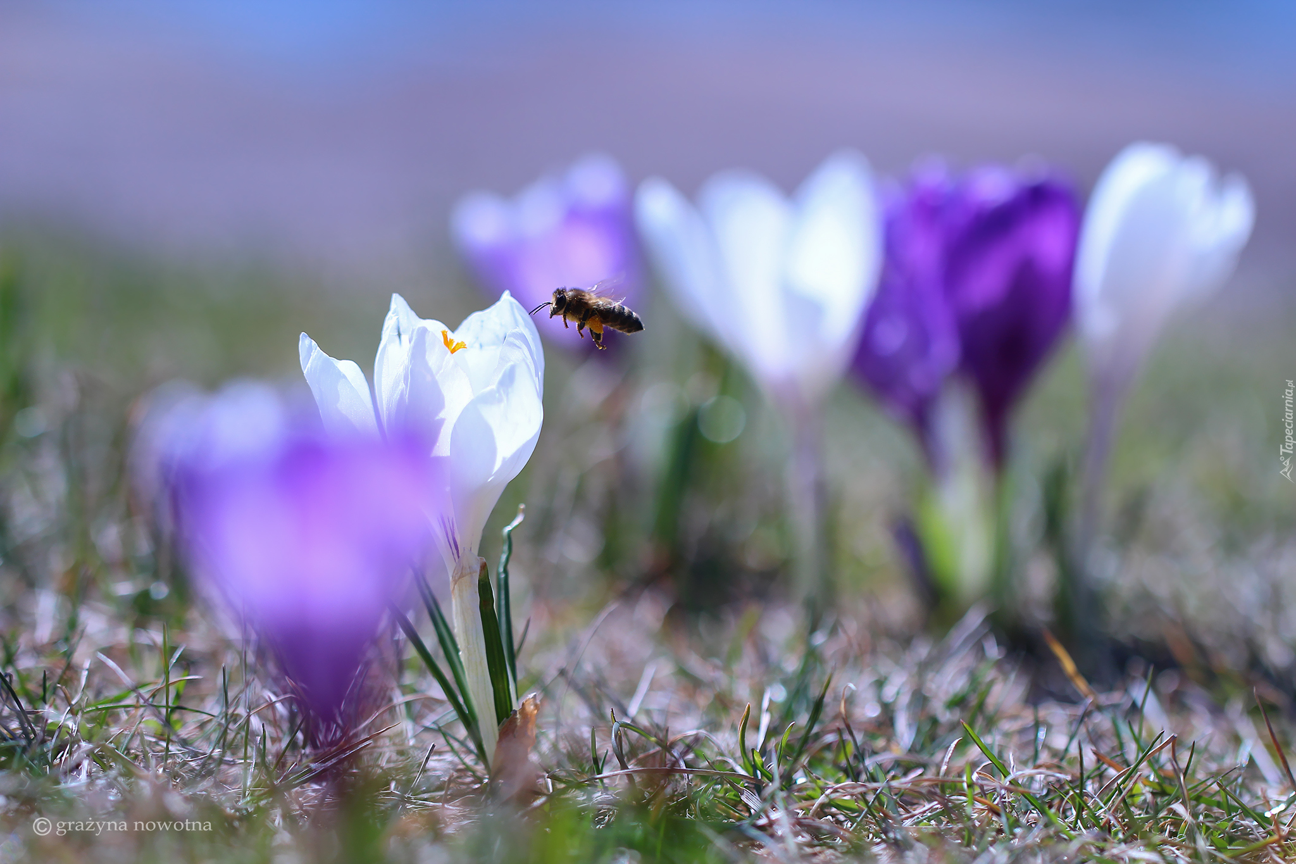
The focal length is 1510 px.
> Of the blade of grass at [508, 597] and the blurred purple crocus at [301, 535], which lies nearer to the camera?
the blurred purple crocus
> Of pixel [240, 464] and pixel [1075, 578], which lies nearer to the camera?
pixel [240, 464]
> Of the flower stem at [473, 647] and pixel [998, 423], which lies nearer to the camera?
the flower stem at [473, 647]
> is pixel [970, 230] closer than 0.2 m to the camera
no
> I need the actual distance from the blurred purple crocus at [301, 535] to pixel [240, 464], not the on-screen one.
0.012 m
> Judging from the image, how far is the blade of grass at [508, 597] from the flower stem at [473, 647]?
0.015 m
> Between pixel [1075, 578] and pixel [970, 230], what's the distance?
0.075 m
